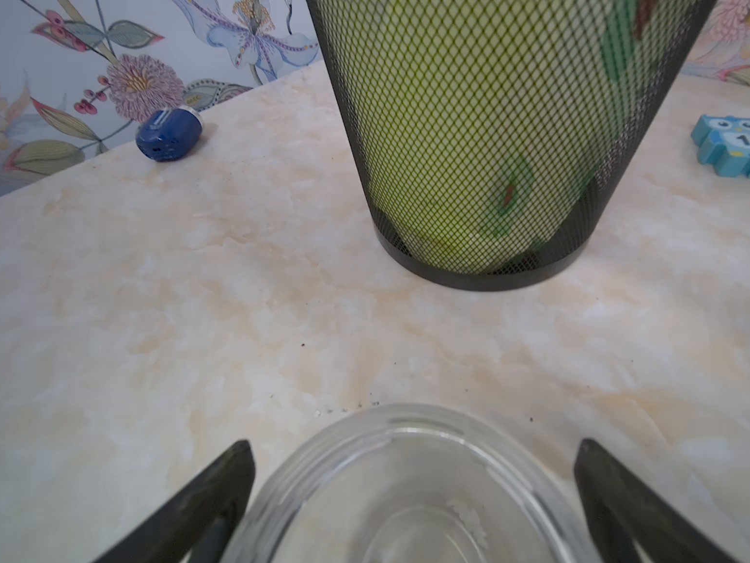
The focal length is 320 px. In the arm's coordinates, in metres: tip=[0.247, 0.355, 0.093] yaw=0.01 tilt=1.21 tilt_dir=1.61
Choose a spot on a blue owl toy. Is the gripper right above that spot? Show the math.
Blue owl toy: at (739, 148)
Going straight down, the gripper lands at: (428, 514)
Error right in the picture ≈ 0.268 m
Error up in the picture ≈ 0.234 m
Picture right, in the arm's axes = (cos(yaw), sin(yaw)) = (cos(0.01), sin(0.01)) = (1.000, 0.010)
Picture up, in the arm's axes = (-sin(yaw), cos(yaw)) = (-0.010, 1.000)
Move = error right · picture right + error up · picture up = 0.268 · (1.000, 0.010) + 0.234 · (-0.010, 1.000) = (0.266, 0.237) m
Goal = tip + move = (0.247, 0.355) + (0.266, 0.237) = (0.513, 0.592) m
Length of the move = √(0.266² + 0.237²) = 0.356 m
Lined up (within 0.02 m)? 0.356 ≥ 0.02, so no
